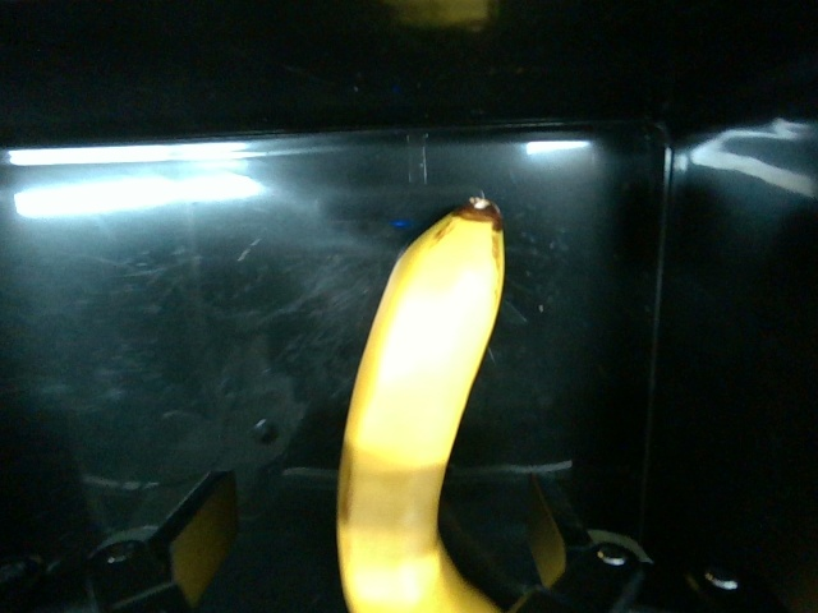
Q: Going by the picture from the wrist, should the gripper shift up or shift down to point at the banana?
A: up
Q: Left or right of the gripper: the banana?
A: right
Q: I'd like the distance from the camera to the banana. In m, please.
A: 0.142
